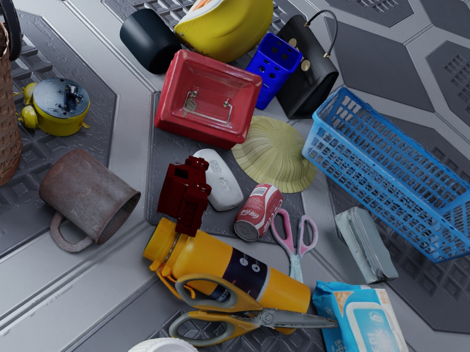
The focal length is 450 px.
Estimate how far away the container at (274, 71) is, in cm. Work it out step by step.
Edge pixels: (296, 49), (255, 107)
True size across the view: about 14.3 cm
Size in pixels = sqrt((296 - 255)^2 + (107 - 49)^2) = 71 px
Depth = focal length * true size / size in pixels = 450 * 14.3 / 71 = 90.6 cm
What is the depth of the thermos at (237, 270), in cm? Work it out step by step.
Edge pixels: (146, 245), (309, 303)
True size across the view: about 24.0 cm
Size in pixels = sqrt((309 - 146)^2 + (303 - 245)^2) = 173 px
Depth = focal length * true size / size in pixels = 450 * 24.0 / 173 = 62.4 cm
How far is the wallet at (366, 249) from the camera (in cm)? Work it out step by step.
Edge pixels: (348, 209), (384, 281)
True size across the view: about 13.7 cm
Size in pixels = sqrt((384 - 348)^2 + (281 - 209)^2) = 80 px
Depth = focal length * true size / size in pixels = 450 * 13.7 / 80 = 77.1 cm
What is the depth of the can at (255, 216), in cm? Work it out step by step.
Edge pixels: (275, 186), (241, 239)
True size across the view: about 10.2 cm
Size in pixels = sqrt((275 - 241)^2 + (239 - 186)^2) = 63 px
Depth = focal length * true size / size in pixels = 450 * 10.2 / 63 = 72.9 cm
